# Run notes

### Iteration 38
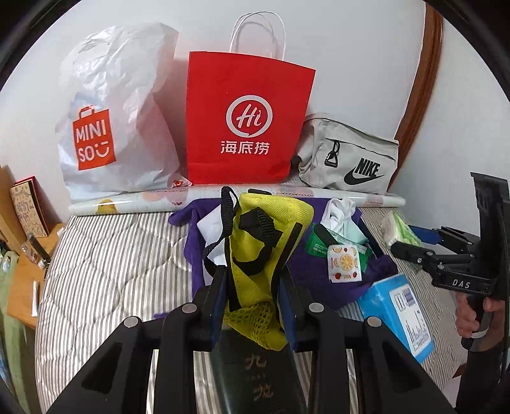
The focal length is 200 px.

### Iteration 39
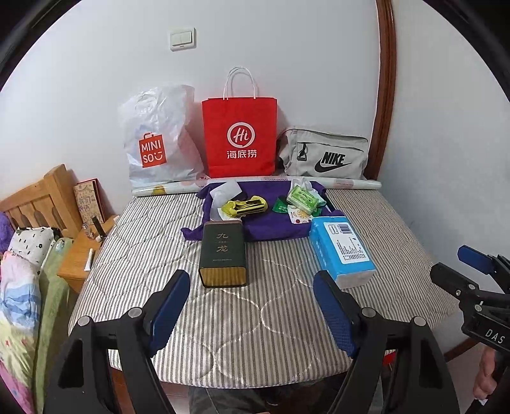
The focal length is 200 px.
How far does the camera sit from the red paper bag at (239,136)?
0.569 metres
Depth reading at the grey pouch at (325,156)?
0.600 metres
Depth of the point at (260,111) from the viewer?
0.525 metres
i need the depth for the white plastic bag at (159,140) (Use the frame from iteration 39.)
0.487 metres
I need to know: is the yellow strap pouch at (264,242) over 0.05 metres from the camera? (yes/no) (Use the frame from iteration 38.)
yes
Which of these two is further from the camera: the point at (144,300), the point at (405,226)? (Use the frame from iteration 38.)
the point at (144,300)
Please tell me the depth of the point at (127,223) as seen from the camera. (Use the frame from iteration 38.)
0.303 metres
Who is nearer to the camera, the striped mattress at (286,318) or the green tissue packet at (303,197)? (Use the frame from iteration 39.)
the striped mattress
